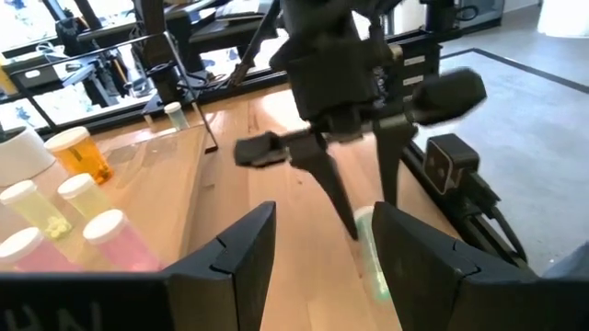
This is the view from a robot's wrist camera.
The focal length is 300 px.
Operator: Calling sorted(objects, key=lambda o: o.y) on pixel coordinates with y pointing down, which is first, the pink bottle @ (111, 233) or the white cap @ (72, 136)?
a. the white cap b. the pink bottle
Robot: a
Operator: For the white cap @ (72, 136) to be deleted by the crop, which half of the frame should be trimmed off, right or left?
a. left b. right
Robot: a
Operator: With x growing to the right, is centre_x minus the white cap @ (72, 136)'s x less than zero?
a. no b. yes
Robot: a
